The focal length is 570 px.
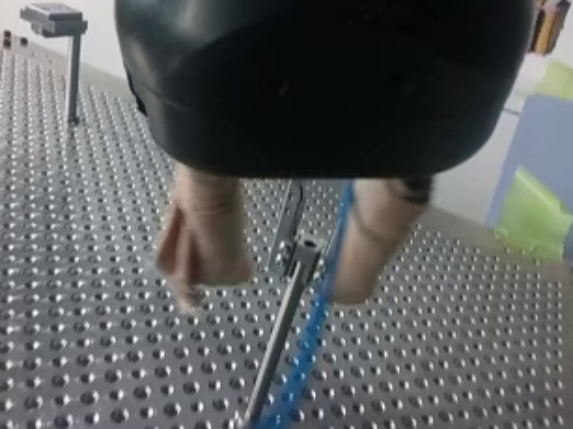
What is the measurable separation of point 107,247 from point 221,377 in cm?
14.7

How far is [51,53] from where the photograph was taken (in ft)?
2.465

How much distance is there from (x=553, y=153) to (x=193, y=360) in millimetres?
680

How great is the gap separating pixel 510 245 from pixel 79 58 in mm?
474

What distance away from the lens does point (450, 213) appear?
2.040ft

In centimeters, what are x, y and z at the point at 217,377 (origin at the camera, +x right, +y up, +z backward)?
(-4.1, -9.8, -33.6)

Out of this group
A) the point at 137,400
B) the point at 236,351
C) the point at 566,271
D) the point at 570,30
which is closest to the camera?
the point at 137,400

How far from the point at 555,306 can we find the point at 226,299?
298 mm

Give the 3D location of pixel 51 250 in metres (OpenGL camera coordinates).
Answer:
(-0.168, -0.026, -0.397)

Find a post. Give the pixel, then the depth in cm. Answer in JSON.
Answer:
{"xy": [269, 355], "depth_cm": 28.5}

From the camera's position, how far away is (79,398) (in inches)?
11.73

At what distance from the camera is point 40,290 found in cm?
36.1

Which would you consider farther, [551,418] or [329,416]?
[551,418]

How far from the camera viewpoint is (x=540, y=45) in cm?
33.0

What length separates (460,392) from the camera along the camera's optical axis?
380 millimetres

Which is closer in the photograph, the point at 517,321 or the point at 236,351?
the point at 236,351

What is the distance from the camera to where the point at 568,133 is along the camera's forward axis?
87.9 centimetres

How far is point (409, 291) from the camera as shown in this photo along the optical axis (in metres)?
0.470
